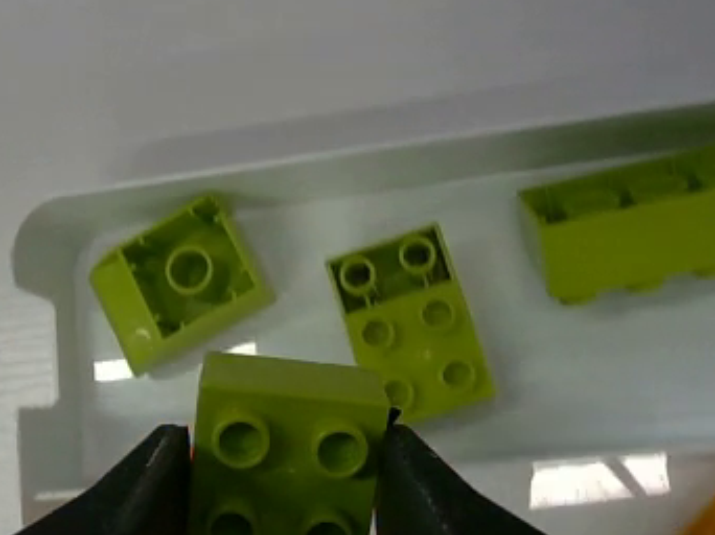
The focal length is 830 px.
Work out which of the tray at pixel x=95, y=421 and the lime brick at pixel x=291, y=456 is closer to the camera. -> Going with the lime brick.
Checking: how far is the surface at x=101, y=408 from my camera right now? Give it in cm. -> Maybe 23.6 centimetres.
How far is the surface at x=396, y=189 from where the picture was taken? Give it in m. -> The camera is 0.236 metres from the surface at x=396, y=189.
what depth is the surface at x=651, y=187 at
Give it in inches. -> About 8.2 inches from the camera.
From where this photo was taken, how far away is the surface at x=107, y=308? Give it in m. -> Roughly 0.224 metres from the viewpoint.
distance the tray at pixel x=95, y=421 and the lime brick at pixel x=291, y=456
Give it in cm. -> About 12.3 centimetres, straight-line.
